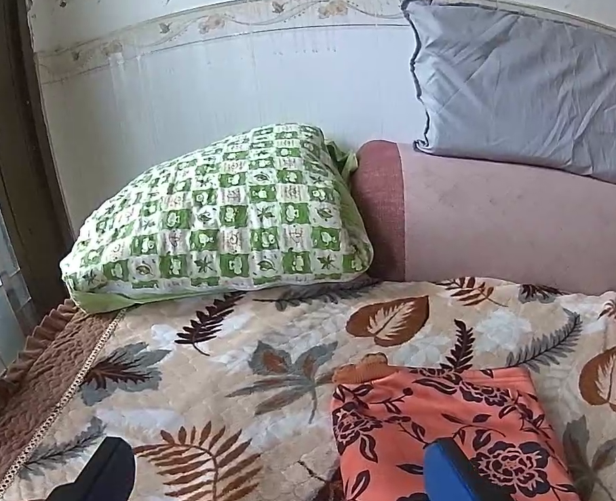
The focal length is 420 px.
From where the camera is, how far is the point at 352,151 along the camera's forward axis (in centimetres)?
93.1

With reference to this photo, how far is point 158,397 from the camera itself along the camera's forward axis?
0.472 metres

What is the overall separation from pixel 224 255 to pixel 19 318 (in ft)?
2.332

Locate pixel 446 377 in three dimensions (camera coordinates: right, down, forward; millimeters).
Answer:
(166, 144, 457)

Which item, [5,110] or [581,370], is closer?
[581,370]

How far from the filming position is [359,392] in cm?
42.8

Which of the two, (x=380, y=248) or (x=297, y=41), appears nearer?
(x=380, y=248)

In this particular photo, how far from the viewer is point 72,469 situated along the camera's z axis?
0.353 metres

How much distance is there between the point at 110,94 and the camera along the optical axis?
101.1 cm

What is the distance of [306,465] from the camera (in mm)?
379

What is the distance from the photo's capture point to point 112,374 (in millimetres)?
513

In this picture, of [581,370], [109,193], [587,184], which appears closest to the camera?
[581,370]

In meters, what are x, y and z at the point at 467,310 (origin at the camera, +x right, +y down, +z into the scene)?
(0.261, 0.090, 0.641)

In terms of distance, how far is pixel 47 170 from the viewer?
1009mm

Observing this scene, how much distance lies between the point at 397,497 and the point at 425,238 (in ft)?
1.756

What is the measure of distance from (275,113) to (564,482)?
3.106ft

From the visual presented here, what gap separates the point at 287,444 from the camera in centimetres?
40.4

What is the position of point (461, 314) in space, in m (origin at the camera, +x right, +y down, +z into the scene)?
(0.248, 0.095, 0.633)

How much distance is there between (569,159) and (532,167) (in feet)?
0.314

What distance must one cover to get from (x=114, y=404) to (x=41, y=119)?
2.991ft

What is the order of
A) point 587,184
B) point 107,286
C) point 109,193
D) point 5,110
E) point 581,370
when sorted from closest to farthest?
point 581,370 < point 107,286 < point 587,184 < point 5,110 < point 109,193

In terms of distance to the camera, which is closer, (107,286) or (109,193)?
(107,286)

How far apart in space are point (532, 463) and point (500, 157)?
66.2 cm
